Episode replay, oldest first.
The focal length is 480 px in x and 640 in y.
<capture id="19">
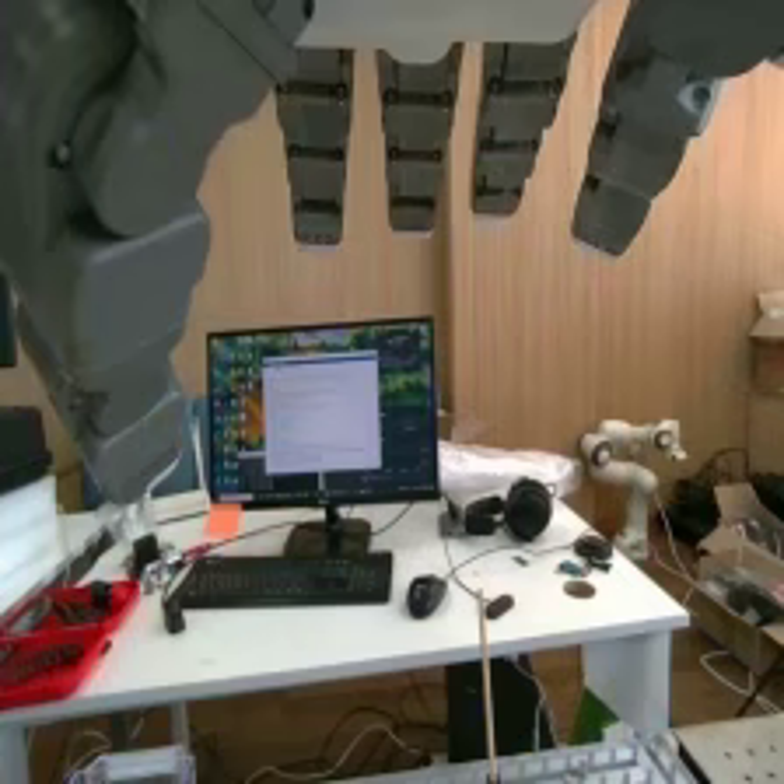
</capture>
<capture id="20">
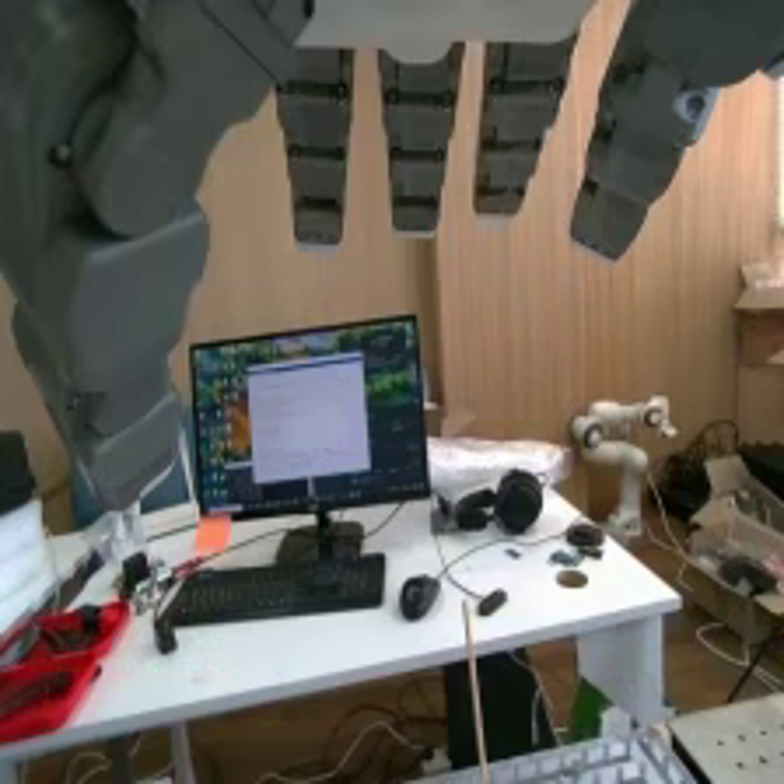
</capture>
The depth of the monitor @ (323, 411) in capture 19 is 1.128 m.
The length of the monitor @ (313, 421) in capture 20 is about 0.533 m.
